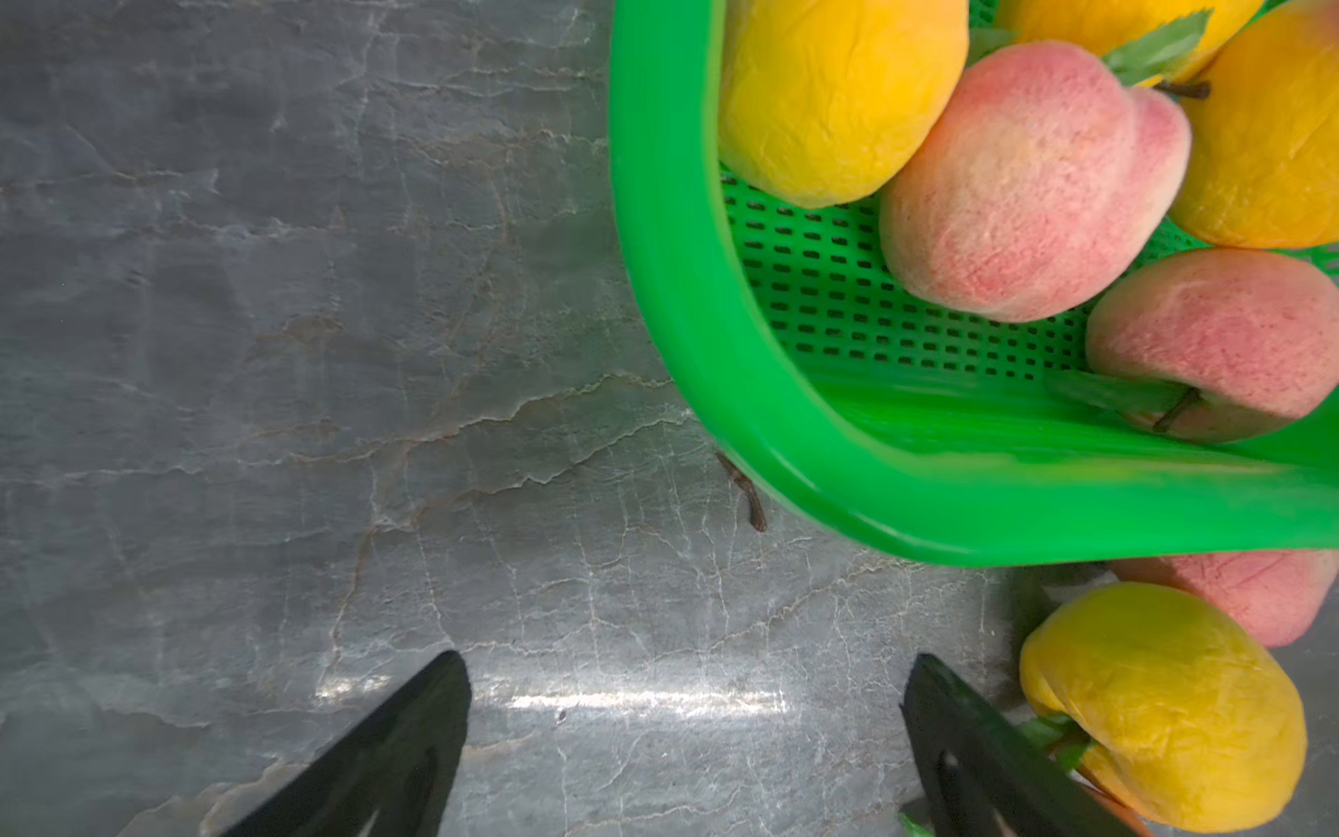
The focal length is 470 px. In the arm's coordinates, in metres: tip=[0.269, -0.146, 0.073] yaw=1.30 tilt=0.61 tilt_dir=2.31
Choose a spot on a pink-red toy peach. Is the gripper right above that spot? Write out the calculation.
Pink-red toy peach: pixel (1029, 199)
Where the gripper would land: (614, 585)
Error right in the picture ≈ 0.097 m
Error up in the picture ≈ 0.105 m
Picture right, in the arm's axes = (cos(yaw), sin(yaw)) = (cos(1.30), sin(1.30)) = (0.267, 0.964)
Picture up, in the arm's axes = (-sin(yaw), cos(yaw)) = (-0.964, 0.267)
Move = error right × picture right + error up × picture up = 0.097 × (0.267, 0.964) + 0.105 × (-0.964, 0.267) = (-0.075, 0.122) m
Target = tip + move = (0.269, -0.146) + (-0.075, 0.122) = (0.194, -0.024) m
Distance to move = √((-0.075)² + 0.122²) = 0.143 m
Lined up (within 0.02 m)? 0.143 ≥ 0.02, so no
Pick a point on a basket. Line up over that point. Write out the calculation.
Basket: pixel (1048, 495)
Where the gripper would land: (614, 585)
Error right in the picture ≈ 0.059 m
Error up in the picture ≈ 0.036 m
Picture right, in the arm's axes = (cos(yaw), sin(yaw)) = (cos(1.30), sin(1.30)) = (0.267, 0.964)
Picture up, in the arm's axes = (-sin(yaw), cos(yaw)) = (-0.964, 0.267)
Move = error right × picture right + error up × picture up = 0.059 × (0.267, 0.964) + 0.036 × (-0.964, 0.267) = (-0.019, 0.066) m
Target = tip + move = (0.269, -0.146) + (-0.019, 0.066) = (0.250, -0.080) m
Distance to move = √((-0.019)² + 0.066²) = 0.069 m
Already lined up (within 0.02 m)? 0.069 ≥ 0.02, so no
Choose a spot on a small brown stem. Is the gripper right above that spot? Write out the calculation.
Small brown stem: pixel (1188, 402)
Where the gripper would land: (614, 585)
Error right in the picture ≈ 0.217 m
Error up in the picture ≈ 0.057 m
Picture right, in the arm's axes = (cos(yaw), sin(yaw)) = (cos(1.30), sin(1.30)) = (0.267, 0.964)
Picture up, in the arm's axes = (-sin(yaw), cos(yaw)) = (-0.964, 0.267)
Move = error right × picture right + error up × picture up = 0.217 × (0.267, 0.964) + 0.057 × (-0.964, 0.267) = (0.003, 0.224) m
Target = tip + move = (0.269, -0.146) + (0.003, 0.224) = (0.272, 0.078) m
Distance to move = √(0.003² + 0.224²) = 0.224 m
Lined up (within 0.02 m)? 0.224 ≥ 0.02, so no
